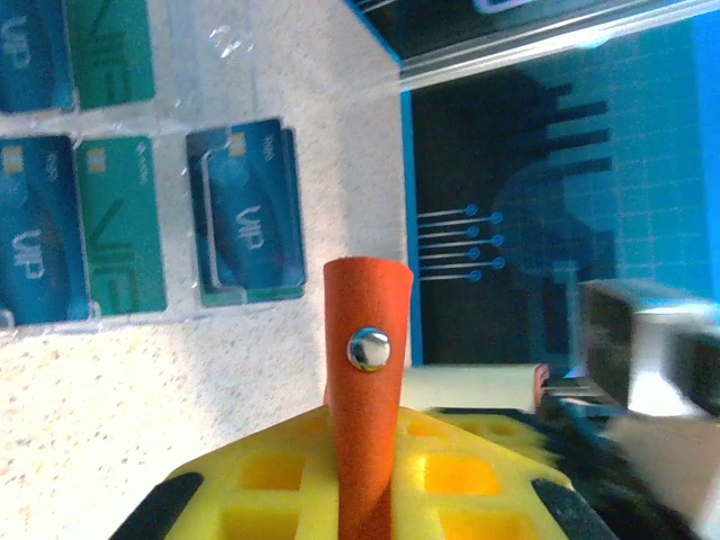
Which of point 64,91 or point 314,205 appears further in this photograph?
point 314,205

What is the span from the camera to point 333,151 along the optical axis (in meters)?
0.513

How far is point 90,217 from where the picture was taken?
0.678ft

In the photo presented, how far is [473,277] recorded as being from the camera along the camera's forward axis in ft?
2.396

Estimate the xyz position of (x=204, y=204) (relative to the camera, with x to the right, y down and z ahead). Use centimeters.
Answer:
(-8.1, -3.4, 22.8)

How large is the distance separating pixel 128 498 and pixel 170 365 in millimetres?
82

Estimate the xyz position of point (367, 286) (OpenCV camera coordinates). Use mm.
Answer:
(1, 3, 66)

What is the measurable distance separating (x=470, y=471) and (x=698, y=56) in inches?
30.13

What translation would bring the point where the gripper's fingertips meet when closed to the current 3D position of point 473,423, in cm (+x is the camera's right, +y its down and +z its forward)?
(4.2, 2.5, 7.6)

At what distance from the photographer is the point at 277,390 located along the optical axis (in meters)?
0.393

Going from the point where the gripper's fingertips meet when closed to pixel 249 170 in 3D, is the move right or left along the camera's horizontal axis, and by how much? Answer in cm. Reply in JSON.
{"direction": "left", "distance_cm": 5.8}

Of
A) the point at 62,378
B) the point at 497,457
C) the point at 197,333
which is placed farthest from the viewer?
the point at 197,333

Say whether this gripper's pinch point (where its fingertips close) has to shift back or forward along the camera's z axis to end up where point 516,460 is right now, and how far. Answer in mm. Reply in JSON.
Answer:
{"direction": "back", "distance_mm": 25}

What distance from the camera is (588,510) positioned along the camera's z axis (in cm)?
5.5

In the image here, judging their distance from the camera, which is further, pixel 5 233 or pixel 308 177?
pixel 308 177

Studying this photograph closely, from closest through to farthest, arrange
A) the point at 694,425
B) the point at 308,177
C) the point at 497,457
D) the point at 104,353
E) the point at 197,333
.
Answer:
the point at 497,457 → the point at 694,425 → the point at 104,353 → the point at 197,333 → the point at 308,177

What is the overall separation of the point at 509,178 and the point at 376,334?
2.322ft

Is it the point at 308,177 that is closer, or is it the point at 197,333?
the point at 197,333

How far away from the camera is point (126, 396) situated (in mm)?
264

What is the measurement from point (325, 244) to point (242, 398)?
0.193m

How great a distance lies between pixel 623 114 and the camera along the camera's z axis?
2.092ft

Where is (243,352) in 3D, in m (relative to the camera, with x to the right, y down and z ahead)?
(-0.095, 0.068, 0.358)

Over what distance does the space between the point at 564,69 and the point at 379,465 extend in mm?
770

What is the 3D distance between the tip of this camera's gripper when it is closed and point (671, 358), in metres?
0.101

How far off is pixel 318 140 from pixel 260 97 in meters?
0.099

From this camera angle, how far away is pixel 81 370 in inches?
9.52

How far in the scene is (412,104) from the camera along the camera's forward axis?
31.30 inches
